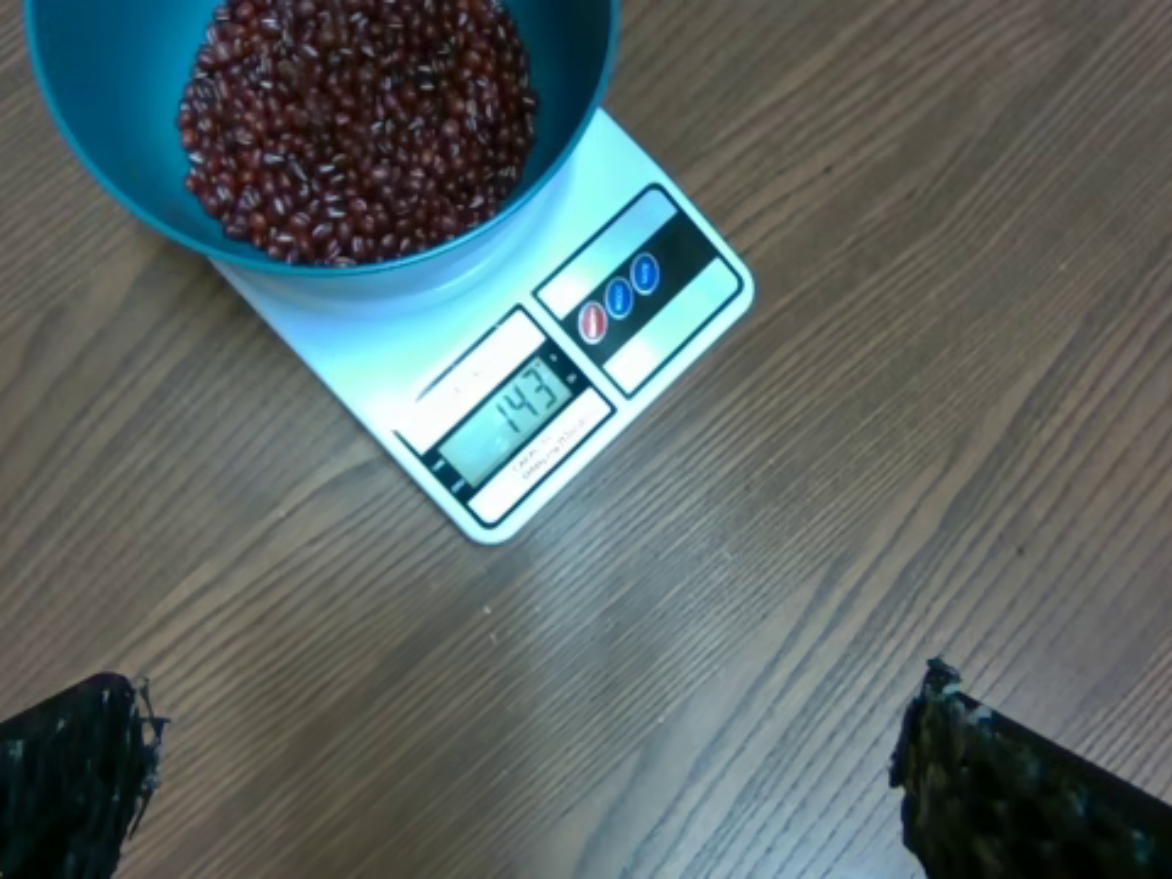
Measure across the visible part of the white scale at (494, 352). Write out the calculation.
True span ~ 14.9 cm
Edges: (353, 411), (635, 148)
Span in the image = sqrt((635 - 353)**2 + (411 - 148)**2) = 386 px
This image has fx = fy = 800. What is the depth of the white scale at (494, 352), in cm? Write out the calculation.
Depth = focal length * true span / span in the image = 800 * 14.9 / 386 = 30.9 cm
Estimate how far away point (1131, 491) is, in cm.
33.1
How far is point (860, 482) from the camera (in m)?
0.32
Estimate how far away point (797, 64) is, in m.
0.34
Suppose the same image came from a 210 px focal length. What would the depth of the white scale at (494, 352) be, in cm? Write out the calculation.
Depth = focal length * true span / span in the image = 210 * 14.9 / 386 = 8.1 cm
